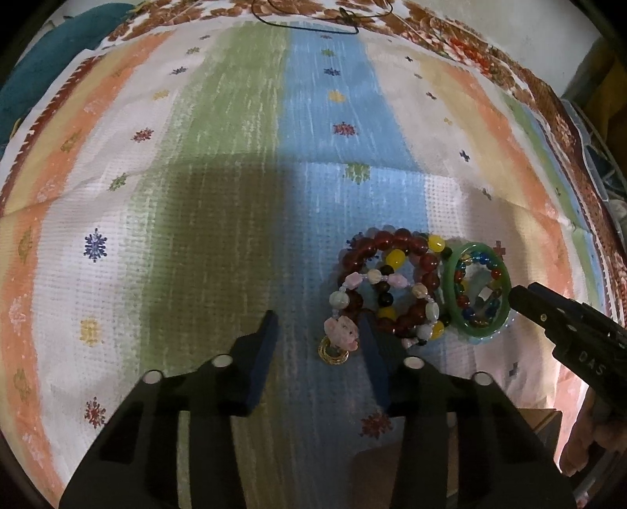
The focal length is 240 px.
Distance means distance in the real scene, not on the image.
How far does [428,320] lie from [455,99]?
1.151 ft

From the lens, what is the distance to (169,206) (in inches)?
5.49

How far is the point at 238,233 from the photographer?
0.475 ft

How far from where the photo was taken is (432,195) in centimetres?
18.2

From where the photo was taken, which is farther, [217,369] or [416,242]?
[416,242]

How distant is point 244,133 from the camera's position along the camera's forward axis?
0.565 feet

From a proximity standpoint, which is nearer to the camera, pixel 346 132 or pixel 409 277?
pixel 409 277

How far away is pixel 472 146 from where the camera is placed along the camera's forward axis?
0.229 meters

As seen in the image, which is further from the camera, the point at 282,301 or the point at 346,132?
the point at 346,132

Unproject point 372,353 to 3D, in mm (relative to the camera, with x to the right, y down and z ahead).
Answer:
(22, 38, 90)

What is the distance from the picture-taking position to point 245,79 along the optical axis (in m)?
0.198

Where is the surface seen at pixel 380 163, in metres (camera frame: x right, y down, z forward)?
(0.052, -0.079, 0.184)

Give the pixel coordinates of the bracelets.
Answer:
(392, 290)

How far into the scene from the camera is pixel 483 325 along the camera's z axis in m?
0.144

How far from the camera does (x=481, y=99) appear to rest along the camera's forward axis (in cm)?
31.0

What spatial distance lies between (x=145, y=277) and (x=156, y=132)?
136 mm

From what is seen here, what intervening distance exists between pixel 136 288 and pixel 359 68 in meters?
0.342

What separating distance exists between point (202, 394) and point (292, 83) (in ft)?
0.887
